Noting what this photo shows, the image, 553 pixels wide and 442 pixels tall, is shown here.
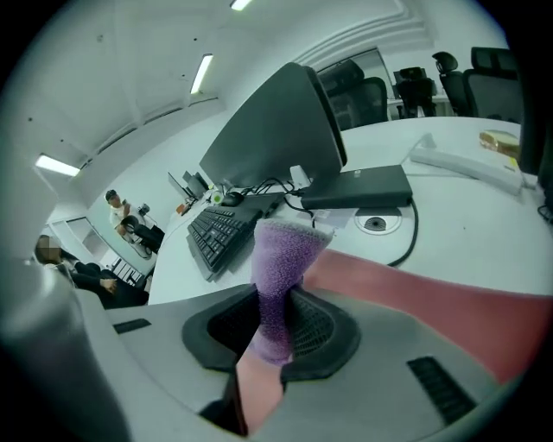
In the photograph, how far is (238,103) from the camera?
3.054 metres

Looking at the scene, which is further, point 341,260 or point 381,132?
point 381,132

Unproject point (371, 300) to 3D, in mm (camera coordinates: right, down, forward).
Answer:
(88, 75, 92)

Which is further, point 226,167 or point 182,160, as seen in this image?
point 182,160

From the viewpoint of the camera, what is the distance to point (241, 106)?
259mm

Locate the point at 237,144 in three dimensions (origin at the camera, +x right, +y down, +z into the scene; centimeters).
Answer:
(-12.2, -24.0, 37.8)

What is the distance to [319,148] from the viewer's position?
0.241 meters

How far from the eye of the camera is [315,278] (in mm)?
138

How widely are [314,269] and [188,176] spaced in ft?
8.183

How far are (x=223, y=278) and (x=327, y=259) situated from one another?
0.189m

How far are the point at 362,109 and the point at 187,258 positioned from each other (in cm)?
111.5

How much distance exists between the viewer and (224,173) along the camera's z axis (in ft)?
1.951

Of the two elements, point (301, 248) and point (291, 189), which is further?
point (291, 189)

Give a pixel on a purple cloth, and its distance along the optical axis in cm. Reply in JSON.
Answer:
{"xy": [281, 268], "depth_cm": 8.6}

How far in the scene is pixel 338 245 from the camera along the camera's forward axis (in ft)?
0.535

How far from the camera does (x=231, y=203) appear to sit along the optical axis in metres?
0.407

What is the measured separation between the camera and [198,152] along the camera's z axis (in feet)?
10.551

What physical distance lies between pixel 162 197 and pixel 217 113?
10.164 ft
